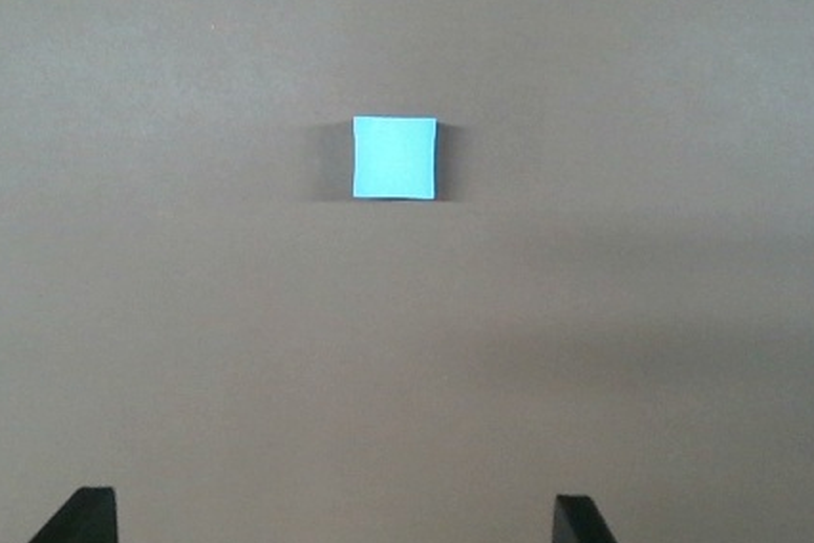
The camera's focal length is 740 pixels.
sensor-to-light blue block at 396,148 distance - 54.7 cm
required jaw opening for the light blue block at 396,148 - 5.8 cm
